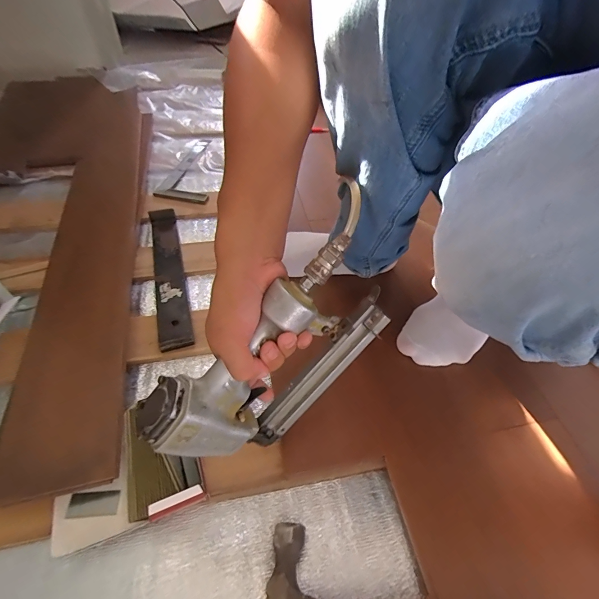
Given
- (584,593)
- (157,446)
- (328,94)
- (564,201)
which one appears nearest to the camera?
(564,201)

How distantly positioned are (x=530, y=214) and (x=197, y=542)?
420 mm

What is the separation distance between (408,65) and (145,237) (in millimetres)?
574

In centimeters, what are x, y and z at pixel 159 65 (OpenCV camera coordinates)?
(-45.0, -74.9, 107.1)

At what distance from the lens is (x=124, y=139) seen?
3.280 ft

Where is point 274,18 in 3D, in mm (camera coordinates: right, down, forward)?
(-21, -233, 277)

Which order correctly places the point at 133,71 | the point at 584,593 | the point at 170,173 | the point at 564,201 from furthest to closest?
the point at 133,71
the point at 170,173
the point at 584,593
the point at 564,201

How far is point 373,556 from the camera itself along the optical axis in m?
0.358

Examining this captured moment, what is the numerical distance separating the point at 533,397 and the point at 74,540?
57.7 centimetres

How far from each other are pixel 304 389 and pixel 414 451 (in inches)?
8.79

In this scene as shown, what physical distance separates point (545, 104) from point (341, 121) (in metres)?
0.165

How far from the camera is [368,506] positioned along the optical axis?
0.387 metres

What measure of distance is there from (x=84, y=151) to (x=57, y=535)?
0.944 metres

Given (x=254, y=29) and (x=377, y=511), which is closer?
(x=254, y=29)

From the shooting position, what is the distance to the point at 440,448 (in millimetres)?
473

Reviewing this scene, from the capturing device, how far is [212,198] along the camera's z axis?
71.0 cm

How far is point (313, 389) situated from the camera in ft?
1.240

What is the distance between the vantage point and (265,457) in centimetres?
41.3

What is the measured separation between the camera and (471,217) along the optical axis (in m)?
0.166

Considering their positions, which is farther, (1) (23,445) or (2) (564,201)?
(1) (23,445)

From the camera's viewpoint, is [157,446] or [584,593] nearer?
[157,446]

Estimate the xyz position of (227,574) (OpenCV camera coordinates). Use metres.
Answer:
(-0.074, 0.281, 0.342)

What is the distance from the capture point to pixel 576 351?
17.3 cm
